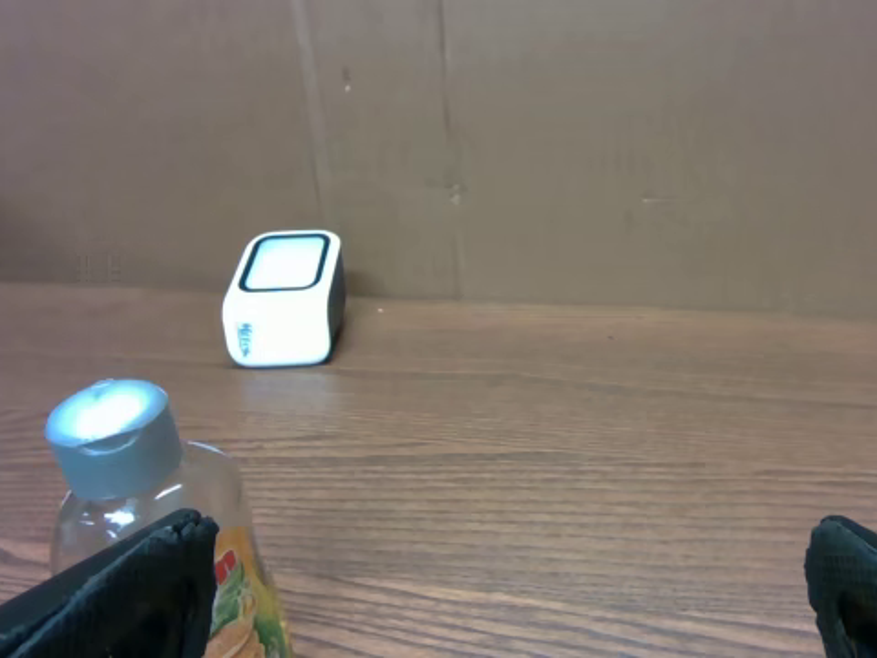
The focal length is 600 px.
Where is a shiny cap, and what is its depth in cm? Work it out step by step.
Position in the image: (114, 439)
Edge pixels: (97, 382), (130, 496)
Size in the image = √((130 − 97)² + (496 − 382)²) = 119 px
Actual size ≈ 3.7 cm
Depth = focal length × actual size / size in the image = 600 × 3.7 / 119 = 18.7 cm
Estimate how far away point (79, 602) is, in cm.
6.6
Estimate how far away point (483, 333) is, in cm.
57.8
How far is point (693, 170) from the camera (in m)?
0.56
